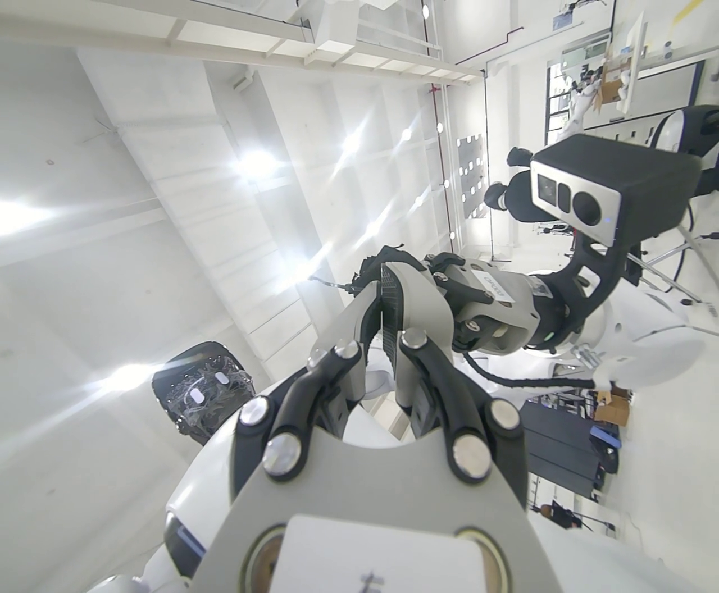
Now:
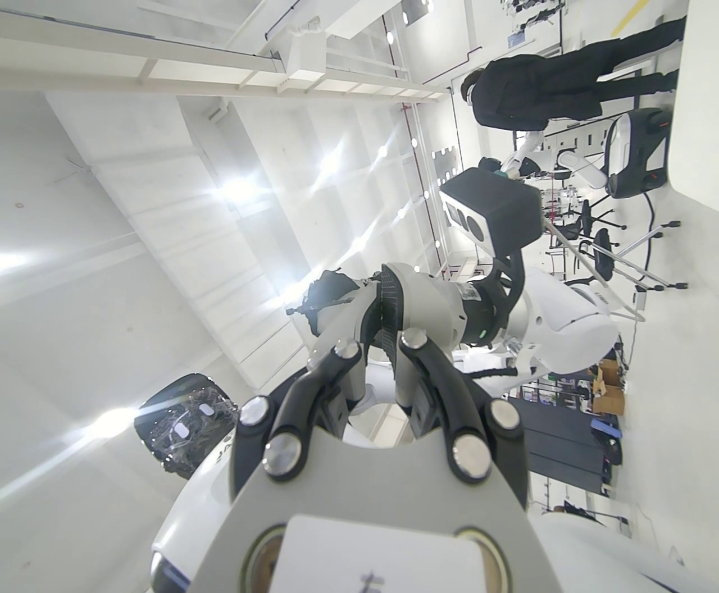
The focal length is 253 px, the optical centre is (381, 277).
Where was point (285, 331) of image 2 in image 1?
[293, 307]
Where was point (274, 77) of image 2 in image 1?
[303, 47]
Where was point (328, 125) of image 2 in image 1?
[353, 102]
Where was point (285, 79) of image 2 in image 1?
[313, 50]
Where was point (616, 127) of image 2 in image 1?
[666, 124]
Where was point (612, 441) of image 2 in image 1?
[610, 450]
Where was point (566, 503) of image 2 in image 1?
[554, 503]
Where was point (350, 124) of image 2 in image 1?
[375, 103]
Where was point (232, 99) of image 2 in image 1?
[258, 68]
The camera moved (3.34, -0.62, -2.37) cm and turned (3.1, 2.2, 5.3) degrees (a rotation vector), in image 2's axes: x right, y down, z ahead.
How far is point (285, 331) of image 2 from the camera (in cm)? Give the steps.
Same point in image 1: (293, 307)
Lens distortion: small
With the camera's turn undone = (293, 307) rotated by (-3.1, -2.2, -5.3) degrees = (285, 330)
Parallax in y = 330 - 331 = -1 px, too small to triangulate
Depth by eye ≈ 576.5 cm
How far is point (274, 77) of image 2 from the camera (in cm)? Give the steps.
Same point in image 1: (303, 47)
Lens distortion: small
With the camera's turn undone = (303, 47) rotated by (-3.1, -2.2, -5.3) degrees = (276, 76)
Parallax in x = 276 - 274 = 2 px, too small to triangulate
Depth by eye ≈ 434.9 cm
